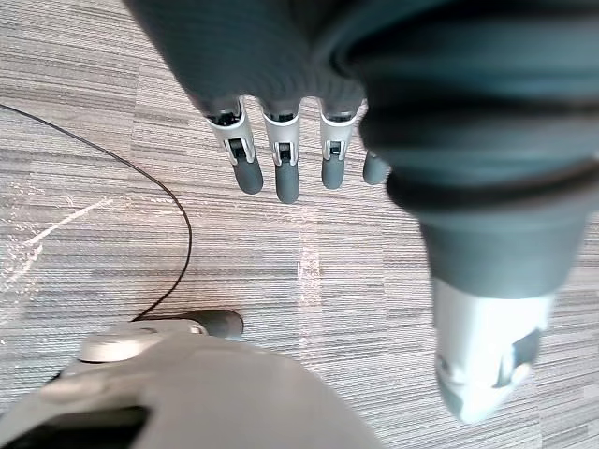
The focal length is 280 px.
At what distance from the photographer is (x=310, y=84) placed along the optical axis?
0.258 feet

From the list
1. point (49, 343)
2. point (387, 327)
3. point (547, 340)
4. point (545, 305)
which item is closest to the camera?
point (545, 305)

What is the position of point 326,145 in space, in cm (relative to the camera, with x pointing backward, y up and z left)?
(-15.7, 4.9, -1.0)

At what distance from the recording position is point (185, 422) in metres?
0.123

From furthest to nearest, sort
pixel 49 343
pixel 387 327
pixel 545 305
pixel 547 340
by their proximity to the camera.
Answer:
pixel 547 340, pixel 387 327, pixel 49 343, pixel 545 305

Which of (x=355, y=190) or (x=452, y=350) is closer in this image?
(x=452, y=350)

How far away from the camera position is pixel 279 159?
161mm

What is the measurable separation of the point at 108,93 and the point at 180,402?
1.963ft

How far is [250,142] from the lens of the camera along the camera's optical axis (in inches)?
5.62

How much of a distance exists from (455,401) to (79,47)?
74.9 cm

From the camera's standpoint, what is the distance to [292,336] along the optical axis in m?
0.565

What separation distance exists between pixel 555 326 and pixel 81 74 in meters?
1.314

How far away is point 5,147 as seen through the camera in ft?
1.518

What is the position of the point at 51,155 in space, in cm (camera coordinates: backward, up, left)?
(-48.2, 13.1, 44.1)

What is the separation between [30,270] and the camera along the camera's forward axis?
45.2cm

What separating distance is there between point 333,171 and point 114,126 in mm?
529

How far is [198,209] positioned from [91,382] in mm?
420

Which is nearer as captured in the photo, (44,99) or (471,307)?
(471,307)

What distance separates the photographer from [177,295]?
51.0 centimetres

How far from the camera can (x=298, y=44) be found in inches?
2.49

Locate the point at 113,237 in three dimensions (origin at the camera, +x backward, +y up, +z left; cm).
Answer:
(-49.3, -0.9, 33.9)

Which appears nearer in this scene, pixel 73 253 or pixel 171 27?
pixel 171 27

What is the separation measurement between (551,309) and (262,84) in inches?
42.70
